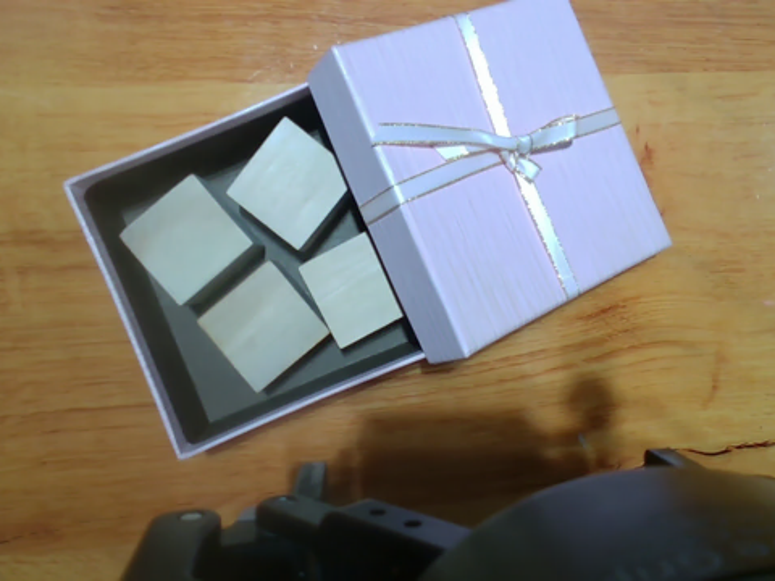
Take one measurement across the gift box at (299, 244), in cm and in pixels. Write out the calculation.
Actual span ≈ 27.4 cm
Endpoints: (123, 319), (616, 111)
Span in pixels = sqrt((616 - 123)^2 + (319 - 111)^2) = 535 px
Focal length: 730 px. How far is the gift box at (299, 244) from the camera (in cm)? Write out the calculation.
Depth = focal length * actual span / span in pixels = 730 * 27.4 / 535 = 37.4 cm
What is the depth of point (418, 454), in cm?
42.7
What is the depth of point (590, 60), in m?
0.387
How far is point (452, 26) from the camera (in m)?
0.353
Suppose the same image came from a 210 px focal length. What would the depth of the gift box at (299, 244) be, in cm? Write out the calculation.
Depth = focal length * actual span / span in pixels = 210 * 27.4 / 535 = 10.8 cm
